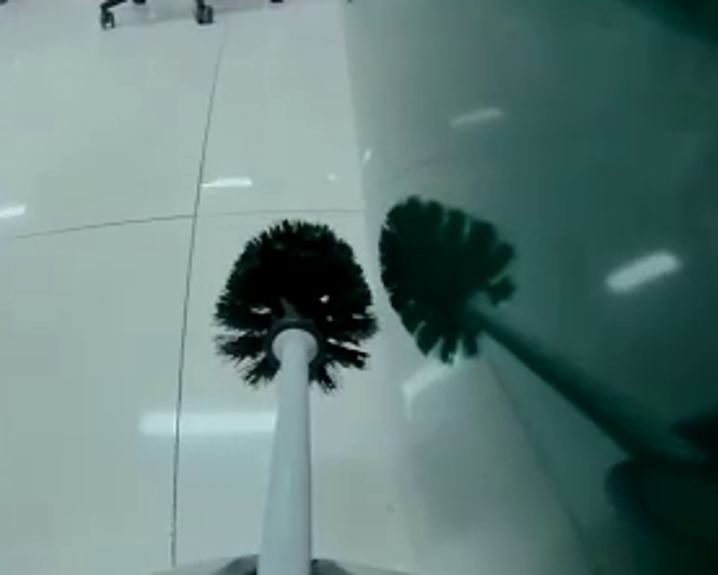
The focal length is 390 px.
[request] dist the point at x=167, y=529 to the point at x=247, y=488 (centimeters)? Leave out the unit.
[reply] 8.4
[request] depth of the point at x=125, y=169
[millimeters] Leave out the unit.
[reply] 590
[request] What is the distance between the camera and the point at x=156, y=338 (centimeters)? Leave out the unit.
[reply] 39.6
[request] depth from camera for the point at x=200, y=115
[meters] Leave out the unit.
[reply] 0.734
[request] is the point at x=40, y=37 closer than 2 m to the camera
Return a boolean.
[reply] true
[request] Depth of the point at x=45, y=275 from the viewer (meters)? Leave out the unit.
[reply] 0.424
